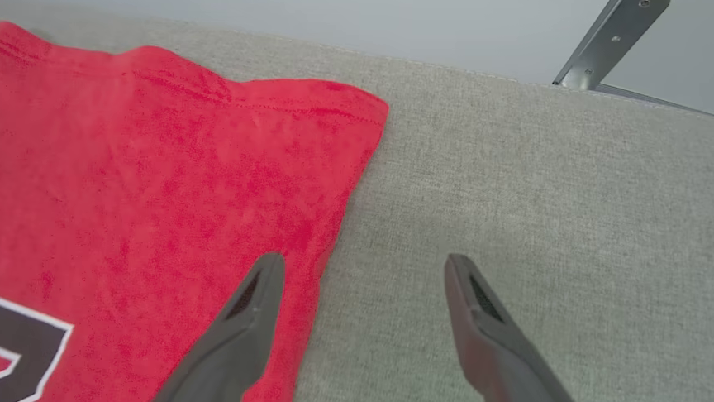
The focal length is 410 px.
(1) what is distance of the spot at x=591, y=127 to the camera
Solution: 21.9cm
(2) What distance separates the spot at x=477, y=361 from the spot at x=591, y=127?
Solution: 18.6cm
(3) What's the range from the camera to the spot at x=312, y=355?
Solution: 17.2cm
